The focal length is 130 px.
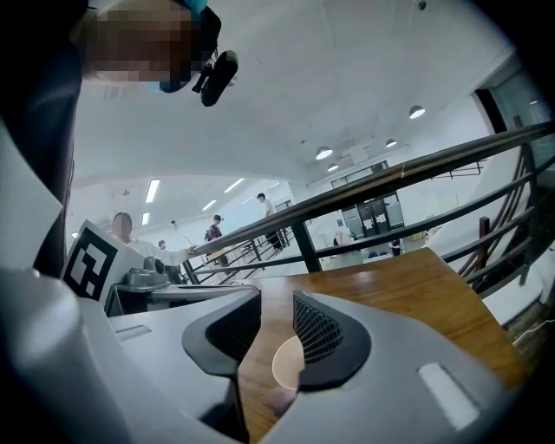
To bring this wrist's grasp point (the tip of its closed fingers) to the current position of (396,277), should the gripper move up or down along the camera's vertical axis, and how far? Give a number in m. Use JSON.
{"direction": "down", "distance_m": 0.087}

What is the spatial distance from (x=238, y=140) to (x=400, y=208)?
7.783 m

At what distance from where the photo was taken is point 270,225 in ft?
1.991

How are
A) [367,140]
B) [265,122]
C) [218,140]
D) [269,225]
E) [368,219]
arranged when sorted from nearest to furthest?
[269,225] < [218,140] < [265,122] < [367,140] < [368,219]

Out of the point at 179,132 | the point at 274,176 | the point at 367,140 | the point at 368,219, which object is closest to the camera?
the point at 179,132

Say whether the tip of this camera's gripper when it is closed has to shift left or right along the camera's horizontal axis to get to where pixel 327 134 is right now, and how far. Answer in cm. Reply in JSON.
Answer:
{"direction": "right", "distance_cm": 176.0}

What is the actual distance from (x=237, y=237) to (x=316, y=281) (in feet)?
1.653

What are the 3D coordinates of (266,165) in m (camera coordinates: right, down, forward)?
(-0.322, -1.659, 3.427)

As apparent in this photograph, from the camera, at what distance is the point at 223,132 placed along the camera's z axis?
2222 millimetres

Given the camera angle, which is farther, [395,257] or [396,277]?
[395,257]

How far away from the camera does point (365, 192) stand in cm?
40.0

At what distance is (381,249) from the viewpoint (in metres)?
4.446

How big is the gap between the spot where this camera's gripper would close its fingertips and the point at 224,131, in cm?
309.8

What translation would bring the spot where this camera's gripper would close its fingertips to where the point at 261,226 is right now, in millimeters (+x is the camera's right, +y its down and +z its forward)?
(-76, -45, 532)

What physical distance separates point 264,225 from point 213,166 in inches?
81.15

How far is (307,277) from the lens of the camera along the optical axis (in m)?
0.487

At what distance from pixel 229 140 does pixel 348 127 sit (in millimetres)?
4221

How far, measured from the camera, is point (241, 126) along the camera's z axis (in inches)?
103.63

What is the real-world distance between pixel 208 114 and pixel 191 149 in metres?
0.922

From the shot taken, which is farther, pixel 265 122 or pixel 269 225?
pixel 265 122

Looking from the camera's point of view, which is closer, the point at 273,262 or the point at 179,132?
the point at 273,262

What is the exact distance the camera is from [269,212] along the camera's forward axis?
311.3cm

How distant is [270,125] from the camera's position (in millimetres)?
2946

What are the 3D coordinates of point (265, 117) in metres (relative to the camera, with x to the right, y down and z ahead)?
(-0.302, -2.605, 2.641)

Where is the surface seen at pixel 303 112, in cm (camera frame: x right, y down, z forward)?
(64.6, -295.0, 277.2)

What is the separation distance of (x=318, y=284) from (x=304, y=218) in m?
0.260

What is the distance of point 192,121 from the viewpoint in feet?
5.473
